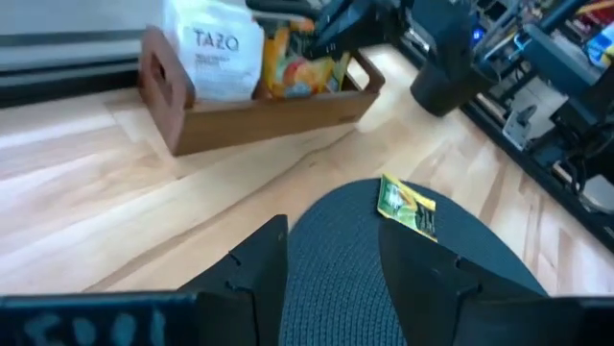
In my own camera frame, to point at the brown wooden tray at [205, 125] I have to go up.
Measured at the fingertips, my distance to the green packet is 239 millimeters.
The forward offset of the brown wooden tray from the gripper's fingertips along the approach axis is 136 millimeters.
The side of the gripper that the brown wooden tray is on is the left.
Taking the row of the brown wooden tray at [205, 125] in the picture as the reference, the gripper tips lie below it.
